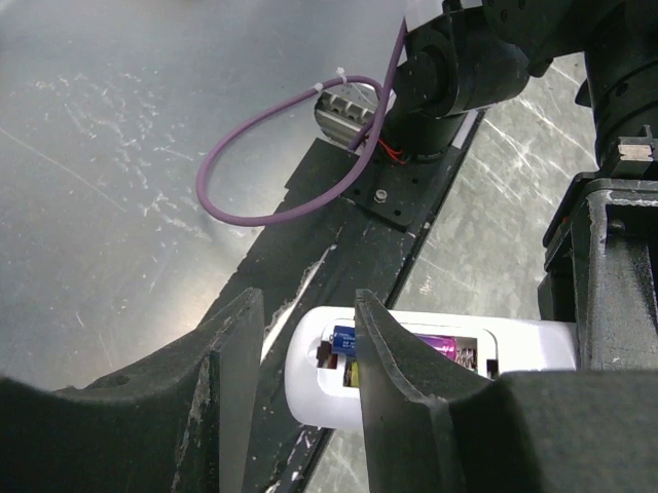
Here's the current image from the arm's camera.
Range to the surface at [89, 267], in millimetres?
345
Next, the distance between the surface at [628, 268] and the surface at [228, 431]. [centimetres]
13.2
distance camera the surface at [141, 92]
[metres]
0.425
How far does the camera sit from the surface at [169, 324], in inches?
13.1
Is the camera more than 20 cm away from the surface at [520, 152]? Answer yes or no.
yes
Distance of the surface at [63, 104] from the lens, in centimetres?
40.9
